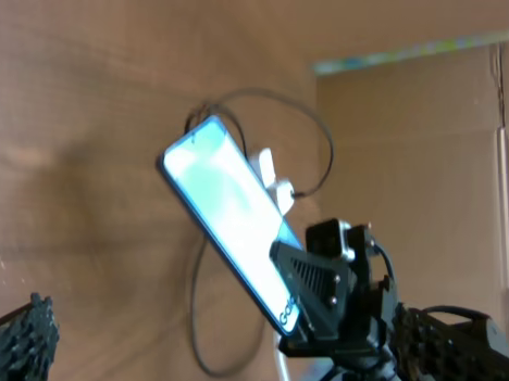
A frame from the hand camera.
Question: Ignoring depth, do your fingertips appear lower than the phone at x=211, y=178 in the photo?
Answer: yes

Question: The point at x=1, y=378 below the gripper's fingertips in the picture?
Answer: yes

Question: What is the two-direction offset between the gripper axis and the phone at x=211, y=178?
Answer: 11 millimetres to the left and 27 millimetres down

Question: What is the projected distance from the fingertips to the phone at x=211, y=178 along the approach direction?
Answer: 159 millimetres

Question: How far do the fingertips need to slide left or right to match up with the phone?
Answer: 11 millimetres to the left

